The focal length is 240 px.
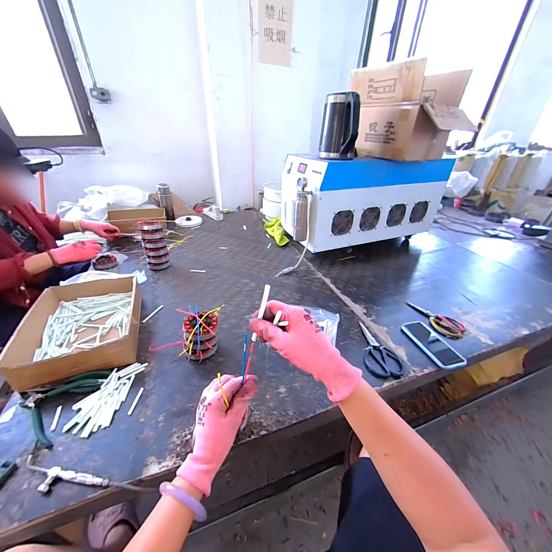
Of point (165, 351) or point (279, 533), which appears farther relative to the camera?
point (279, 533)

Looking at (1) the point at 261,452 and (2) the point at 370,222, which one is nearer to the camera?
(1) the point at 261,452

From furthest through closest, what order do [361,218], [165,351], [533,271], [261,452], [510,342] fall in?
[533,271] → [361,218] → [261,452] → [510,342] → [165,351]

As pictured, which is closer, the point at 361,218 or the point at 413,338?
the point at 413,338

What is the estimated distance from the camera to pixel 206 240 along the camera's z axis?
50.98 inches

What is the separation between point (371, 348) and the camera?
2.176 feet

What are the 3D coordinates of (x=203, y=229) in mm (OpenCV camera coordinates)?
(-431, -279, 1419)

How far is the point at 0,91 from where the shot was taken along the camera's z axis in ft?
3.668

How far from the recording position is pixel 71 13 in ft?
4.280

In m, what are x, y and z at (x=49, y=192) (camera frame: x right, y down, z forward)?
(-1.571, -0.581, 1.650)

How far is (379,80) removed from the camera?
92.5 cm

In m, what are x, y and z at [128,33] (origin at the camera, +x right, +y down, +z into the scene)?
(-0.915, -1.504, 1.476)

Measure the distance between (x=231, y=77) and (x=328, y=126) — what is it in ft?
2.703

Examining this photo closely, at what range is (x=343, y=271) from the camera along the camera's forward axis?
1.044 metres

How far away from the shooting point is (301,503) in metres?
0.811

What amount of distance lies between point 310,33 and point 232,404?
1.895 m

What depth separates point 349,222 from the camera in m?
1.087

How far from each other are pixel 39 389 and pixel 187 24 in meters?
2.212

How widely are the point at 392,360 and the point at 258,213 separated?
1.275 m

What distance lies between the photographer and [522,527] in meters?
0.765

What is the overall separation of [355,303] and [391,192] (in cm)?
59.0

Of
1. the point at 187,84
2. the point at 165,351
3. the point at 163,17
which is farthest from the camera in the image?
the point at 187,84

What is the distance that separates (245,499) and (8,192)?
4.471 ft
